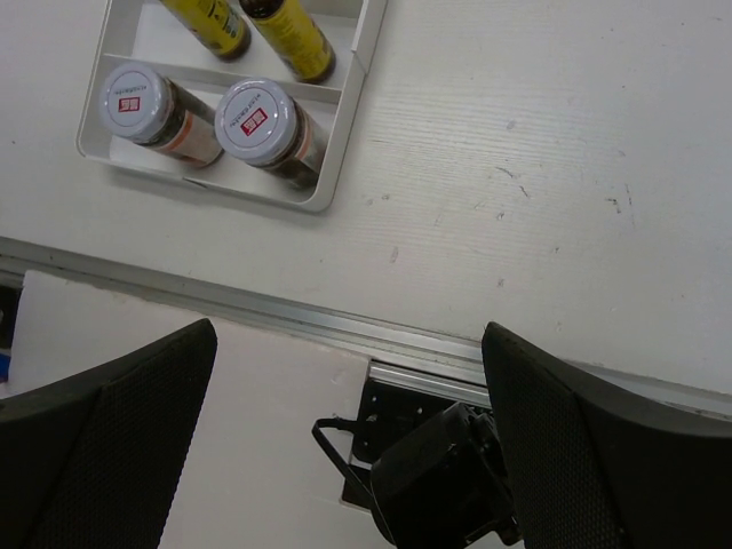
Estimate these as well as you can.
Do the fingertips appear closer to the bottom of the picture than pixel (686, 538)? no
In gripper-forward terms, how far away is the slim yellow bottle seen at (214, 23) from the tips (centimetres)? 33.5 centimetres
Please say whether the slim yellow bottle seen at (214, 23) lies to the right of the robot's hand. no
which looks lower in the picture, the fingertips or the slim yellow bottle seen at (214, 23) the fingertips
